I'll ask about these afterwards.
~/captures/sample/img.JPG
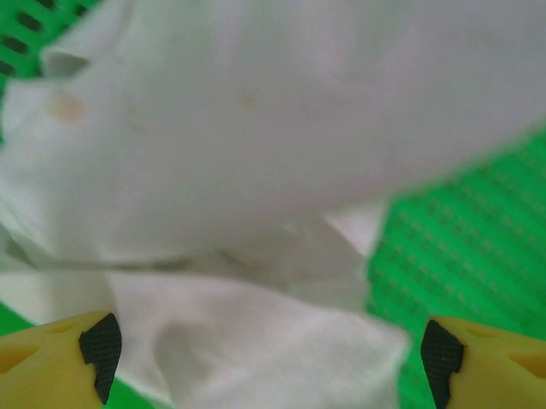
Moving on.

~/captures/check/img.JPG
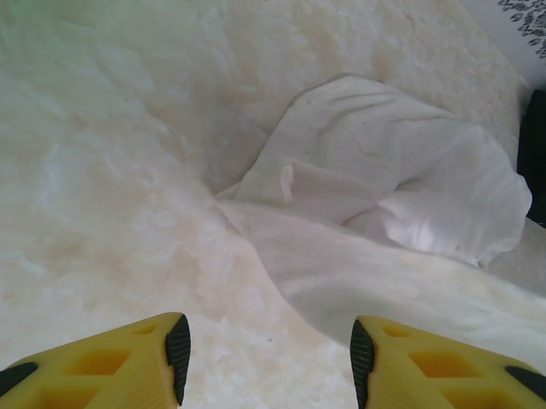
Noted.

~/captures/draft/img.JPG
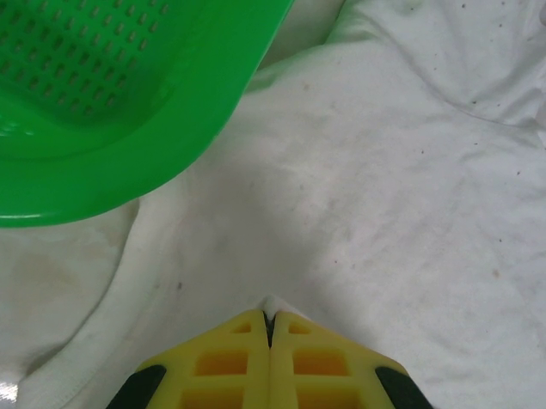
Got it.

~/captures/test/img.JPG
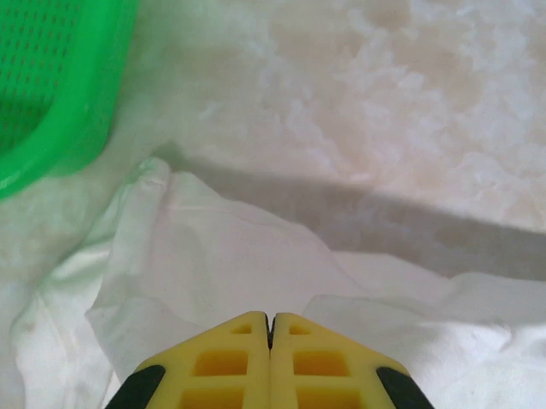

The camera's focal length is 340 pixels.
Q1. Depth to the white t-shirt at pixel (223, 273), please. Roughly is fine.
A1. 220 mm

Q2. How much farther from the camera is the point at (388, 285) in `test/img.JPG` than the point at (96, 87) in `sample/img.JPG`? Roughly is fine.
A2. 134 mm

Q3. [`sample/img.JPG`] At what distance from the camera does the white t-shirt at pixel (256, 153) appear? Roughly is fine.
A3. 87 mm

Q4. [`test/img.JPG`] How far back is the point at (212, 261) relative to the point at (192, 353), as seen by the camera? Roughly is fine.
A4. 153 mm

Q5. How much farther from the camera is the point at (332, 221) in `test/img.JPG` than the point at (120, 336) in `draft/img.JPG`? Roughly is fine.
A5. 52 mm

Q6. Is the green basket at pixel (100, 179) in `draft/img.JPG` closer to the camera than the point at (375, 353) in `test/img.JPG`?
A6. no

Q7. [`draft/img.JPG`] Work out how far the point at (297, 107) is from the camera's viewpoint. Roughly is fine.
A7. 215 mm

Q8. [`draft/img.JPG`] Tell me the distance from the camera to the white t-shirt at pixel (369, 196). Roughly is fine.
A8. 235 mm

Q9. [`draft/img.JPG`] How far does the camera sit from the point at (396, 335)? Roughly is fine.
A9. 245 mm

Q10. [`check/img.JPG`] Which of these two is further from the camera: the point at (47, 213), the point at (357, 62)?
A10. the point at (357, 62)

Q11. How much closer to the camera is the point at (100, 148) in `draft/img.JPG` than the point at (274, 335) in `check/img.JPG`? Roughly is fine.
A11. 180 mm

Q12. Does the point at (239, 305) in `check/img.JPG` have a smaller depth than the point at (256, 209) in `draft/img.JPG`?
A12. no

